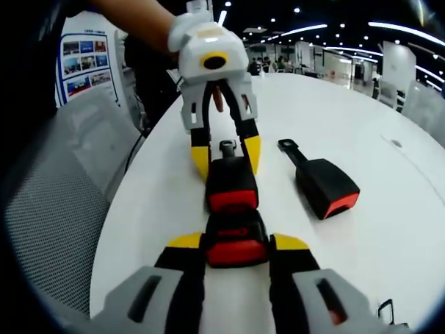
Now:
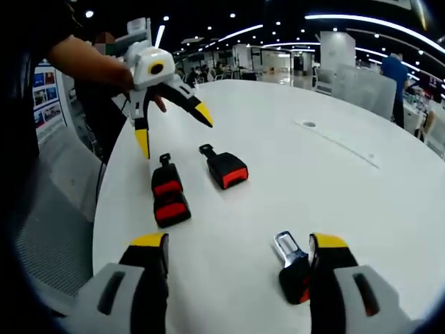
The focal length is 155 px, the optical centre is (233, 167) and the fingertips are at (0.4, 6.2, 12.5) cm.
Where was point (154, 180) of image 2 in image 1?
[211, 181]
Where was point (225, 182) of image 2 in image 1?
[329, 210]
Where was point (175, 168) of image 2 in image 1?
[246, 167]
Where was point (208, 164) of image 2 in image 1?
[298, 173]
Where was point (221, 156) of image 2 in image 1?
[320, 166]
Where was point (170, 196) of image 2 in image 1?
[240, 225]
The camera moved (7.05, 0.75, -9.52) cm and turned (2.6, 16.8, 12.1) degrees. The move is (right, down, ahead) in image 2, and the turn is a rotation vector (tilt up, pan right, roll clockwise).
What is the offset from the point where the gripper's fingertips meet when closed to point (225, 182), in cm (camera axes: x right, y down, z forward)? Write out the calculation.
In image 1: (329, 210)
Lens distortion: too large to triangulate
Estimated depth ≈ 23.5 cm
Right of the camera = (x − centre x) × depth ÷ focal length = (225 − 233) × 23.5 ÷ 155 = -1.2 cm
Down from the camera = (y − centre y) × depth ÷ focal length = (182 − 167) × 23.5 ÷ 155 = 2.3 cm
Offset = (right, down, depth) − fingertips = (-1.2, 2.3, 23.5) − (0.4, 6.2, 12.5) = (-1.6, -3.9, 11.0) cm
Between the fingers? no
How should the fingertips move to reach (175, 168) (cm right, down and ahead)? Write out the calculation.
In image 1: (246, 167)
Lens distortion: too large to triangulate
Estimated depth ≈ 26.1 cm
Right of the camera ≈ -10.2 cm
Down from the camera ≈ 0.3 cm
Offset = (right, down, depth) − fingertips = (-10.2, 0.3, 26.1) − (0.4, 6.2, 12.5) = (-10.6, -5.9, 13.6) cm
Between the fingers? no
